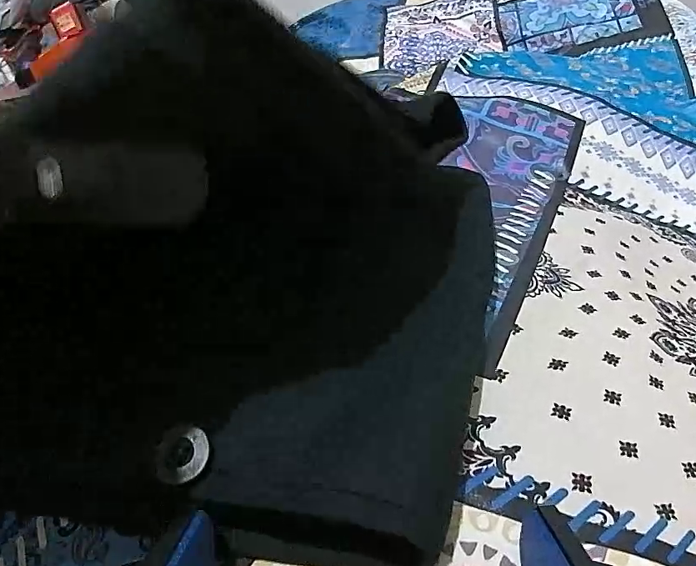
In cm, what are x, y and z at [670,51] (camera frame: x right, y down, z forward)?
(35.8, -28.8, 46.7)

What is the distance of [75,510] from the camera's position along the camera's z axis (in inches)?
4.73

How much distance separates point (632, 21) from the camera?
52.6 cm

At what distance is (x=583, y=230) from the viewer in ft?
0.83

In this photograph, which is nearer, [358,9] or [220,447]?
[220,447]

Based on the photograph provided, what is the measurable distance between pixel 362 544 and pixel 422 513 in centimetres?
1.6

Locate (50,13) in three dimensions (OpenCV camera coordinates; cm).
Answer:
(-92.3, -91.1, 128.2)

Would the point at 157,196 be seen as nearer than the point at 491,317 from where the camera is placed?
Yes

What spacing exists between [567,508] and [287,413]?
0.08m

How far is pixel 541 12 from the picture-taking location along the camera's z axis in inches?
24.25

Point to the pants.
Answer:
[342, 421]

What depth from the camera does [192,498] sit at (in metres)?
0.11

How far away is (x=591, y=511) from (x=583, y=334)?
81 millimetres

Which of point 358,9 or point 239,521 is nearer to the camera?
point 239,521

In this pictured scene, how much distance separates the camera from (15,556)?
11.8 cm

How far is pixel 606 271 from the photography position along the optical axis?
0.22 meters

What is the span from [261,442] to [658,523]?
10.8cm

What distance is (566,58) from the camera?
0.43 metres

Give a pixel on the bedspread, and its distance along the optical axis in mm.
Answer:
(668, 334), 187 mm
